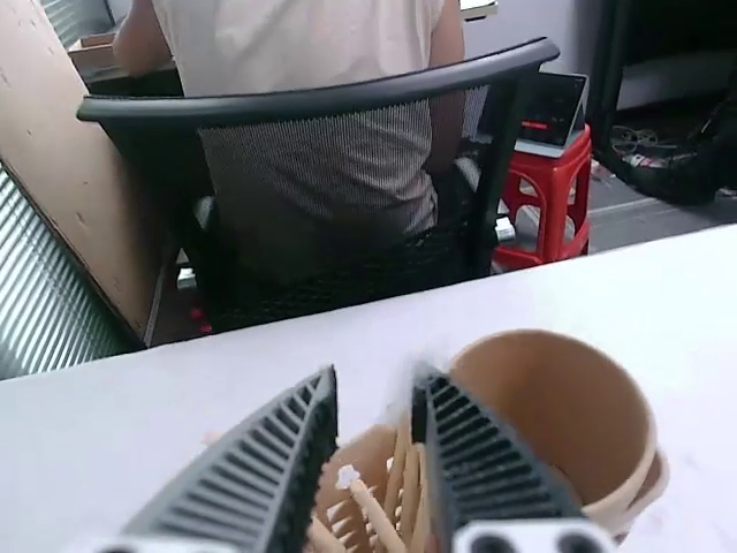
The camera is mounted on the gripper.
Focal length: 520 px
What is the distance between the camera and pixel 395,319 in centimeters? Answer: About 48.7 cm.
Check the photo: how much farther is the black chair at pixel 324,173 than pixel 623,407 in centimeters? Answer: About 44.7 cm.
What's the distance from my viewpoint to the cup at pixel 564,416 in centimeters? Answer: About 23.9 cm.
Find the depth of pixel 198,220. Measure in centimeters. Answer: About 70.3 cm.
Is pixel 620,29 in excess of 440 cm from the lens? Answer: No.
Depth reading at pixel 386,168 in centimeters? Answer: About 66.5 cm.
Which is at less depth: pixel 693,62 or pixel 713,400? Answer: Pixel 713,400.
